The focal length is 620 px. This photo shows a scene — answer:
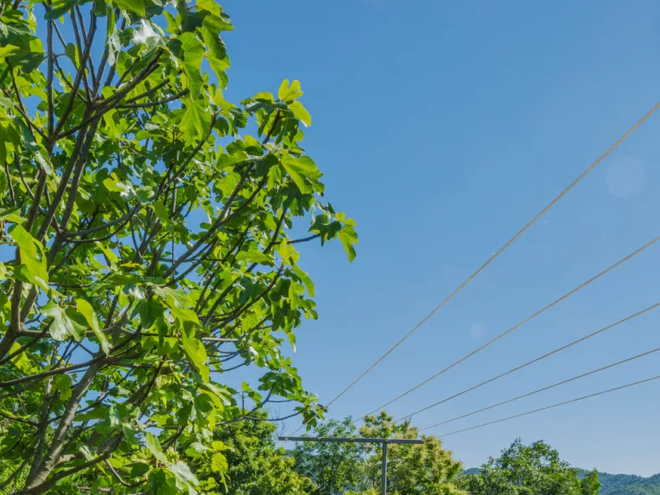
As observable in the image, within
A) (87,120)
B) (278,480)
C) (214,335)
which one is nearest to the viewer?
(87,120)

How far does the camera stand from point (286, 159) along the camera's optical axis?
353 centimetres

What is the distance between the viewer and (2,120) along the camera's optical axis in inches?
98.6

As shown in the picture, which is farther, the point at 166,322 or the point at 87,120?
the point at 87,120

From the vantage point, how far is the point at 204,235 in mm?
4905

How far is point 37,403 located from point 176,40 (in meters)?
4.11

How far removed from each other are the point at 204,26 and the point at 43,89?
2586 mm

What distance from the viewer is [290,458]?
28.1 m

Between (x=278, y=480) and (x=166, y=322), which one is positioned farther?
(x=278, y=480)

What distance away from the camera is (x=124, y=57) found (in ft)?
15.1

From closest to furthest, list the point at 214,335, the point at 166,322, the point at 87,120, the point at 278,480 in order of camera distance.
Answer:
the point at 166,322 < the point at 87,120 < the point at 214,335 < the point at 278,480

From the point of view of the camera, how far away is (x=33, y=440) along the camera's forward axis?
5.92 m

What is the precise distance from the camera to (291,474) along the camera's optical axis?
84.9 ft

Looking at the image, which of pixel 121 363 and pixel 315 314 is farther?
pixel 315 314

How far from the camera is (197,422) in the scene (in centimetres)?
375

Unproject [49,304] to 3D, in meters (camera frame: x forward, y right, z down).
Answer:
(2.78, -1.28, 0.27)

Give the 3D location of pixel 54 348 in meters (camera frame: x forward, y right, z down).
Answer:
(5.67, -2.59, 0.96)

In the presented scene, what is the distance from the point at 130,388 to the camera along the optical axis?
4.54 m

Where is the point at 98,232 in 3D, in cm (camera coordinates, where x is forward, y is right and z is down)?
(455, -170, -9)

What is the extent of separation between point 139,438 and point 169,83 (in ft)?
8.36

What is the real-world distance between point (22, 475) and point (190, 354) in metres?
6.08

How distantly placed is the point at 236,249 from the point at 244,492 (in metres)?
27.5

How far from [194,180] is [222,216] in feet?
3.22
